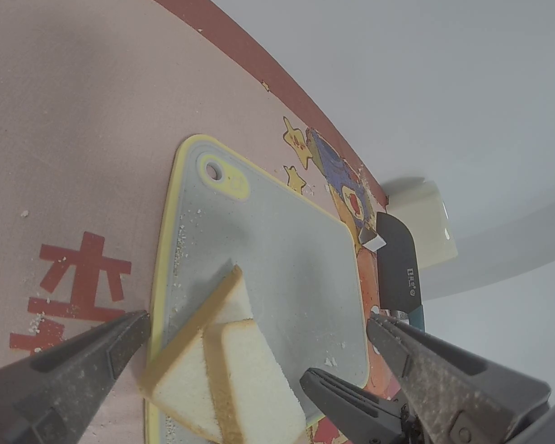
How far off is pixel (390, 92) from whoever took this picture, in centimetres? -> 38.2 cm
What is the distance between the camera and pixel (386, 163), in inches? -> 22.6 in
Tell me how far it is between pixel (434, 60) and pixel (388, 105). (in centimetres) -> 12.2 cm
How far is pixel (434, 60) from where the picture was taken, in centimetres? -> 32.0 cm
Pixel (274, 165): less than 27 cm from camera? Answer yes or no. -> yes
